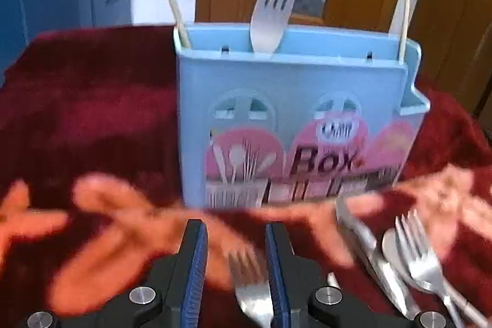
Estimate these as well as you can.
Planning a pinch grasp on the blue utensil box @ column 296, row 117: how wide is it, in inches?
5.0 inches
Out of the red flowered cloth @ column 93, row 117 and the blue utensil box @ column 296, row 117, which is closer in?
The blue utensil box
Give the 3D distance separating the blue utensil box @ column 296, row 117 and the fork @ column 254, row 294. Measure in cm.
10.7 centimeters
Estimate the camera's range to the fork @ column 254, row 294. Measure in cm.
17.8 centimeters
